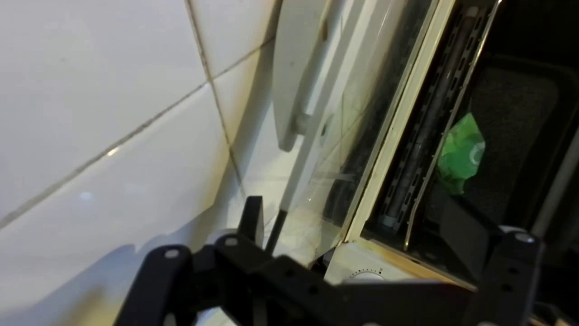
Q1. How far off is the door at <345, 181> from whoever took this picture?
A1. 0.320 m

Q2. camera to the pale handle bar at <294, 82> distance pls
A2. 0.144 m

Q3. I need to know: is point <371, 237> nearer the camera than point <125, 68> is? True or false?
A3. false

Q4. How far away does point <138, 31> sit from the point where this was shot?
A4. 0.095 m

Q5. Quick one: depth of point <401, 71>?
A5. 0.319 m

